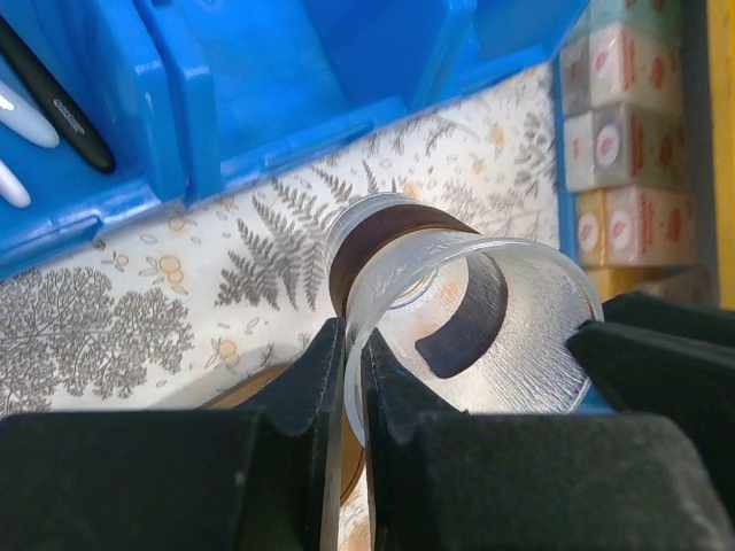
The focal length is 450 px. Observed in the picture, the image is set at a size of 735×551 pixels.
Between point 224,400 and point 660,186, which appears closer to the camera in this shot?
point 224,400

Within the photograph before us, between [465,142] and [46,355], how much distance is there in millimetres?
329

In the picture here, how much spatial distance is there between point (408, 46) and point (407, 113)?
0.121 feet

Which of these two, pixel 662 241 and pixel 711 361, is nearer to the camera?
pixel 711 361

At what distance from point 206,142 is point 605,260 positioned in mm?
366

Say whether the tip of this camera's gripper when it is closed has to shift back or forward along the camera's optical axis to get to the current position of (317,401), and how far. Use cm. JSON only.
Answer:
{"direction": "back", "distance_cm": 6.6}

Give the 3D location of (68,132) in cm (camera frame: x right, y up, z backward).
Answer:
(-14.6, 7.4, -22.4)

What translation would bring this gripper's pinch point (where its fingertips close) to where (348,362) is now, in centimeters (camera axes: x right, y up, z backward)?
(-0.1, -0.4, 2.6)

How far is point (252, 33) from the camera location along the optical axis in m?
0.284

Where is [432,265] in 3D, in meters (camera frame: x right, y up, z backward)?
(0.019, 0.004, -0.118)

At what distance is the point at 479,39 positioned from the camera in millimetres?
384

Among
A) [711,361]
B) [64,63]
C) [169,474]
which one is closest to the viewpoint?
[169,474]

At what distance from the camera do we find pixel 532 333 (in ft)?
0.512

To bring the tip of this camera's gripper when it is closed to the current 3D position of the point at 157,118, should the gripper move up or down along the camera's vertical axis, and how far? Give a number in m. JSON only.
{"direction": "up", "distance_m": 0.078}

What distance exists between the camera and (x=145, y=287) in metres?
0.250

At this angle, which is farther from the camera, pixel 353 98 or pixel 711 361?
pixel 353 98

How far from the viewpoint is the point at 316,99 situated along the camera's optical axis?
0.304 metres

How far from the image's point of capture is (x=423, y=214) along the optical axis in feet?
0.529

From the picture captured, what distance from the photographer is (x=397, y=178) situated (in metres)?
0.341

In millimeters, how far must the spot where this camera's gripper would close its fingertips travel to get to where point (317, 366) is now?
48

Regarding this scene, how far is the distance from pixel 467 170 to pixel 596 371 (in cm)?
28.1

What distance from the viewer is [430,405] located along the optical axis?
81 millimetres

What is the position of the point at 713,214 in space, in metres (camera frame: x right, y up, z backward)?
(0.343, 0.063, -0.430)

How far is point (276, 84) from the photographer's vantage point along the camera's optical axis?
291 mm

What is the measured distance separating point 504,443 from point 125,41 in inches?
6.71

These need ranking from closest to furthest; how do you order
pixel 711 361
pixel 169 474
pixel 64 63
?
1. pixel 169 474
2. pixel 711 361
3. pixel 64 63

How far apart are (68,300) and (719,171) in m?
0.434
